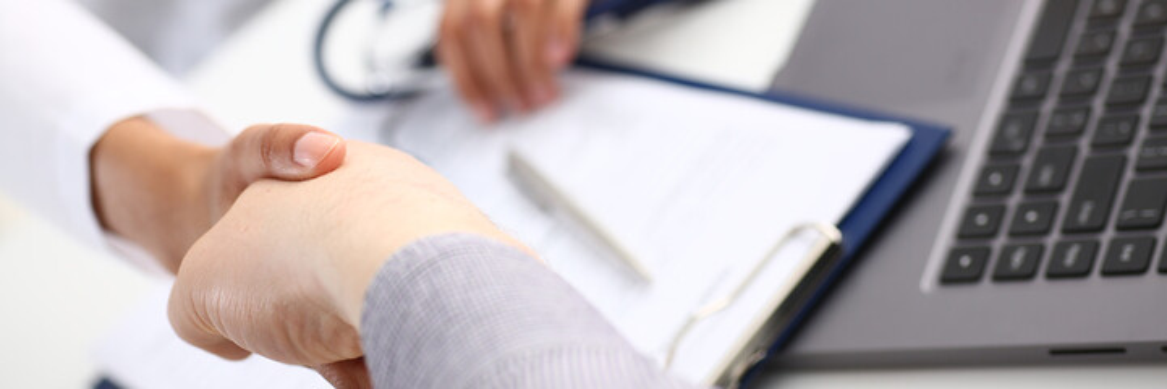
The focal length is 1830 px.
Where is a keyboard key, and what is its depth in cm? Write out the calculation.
Location: (1093, 193)
Endpoints: (1072, 232), (1112, 156)
Size in pixels = sqrt((1112 - 1072)**2 + (232 - 156)**2) = 86 px
True size ~ 3.0 cm
Distance from the camera = focal length * true size / size in pixels = 1830 * 3.0 / 86 = 63.8 cm
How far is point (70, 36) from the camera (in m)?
0.745
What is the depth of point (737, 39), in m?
0.852
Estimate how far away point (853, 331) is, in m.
0.645
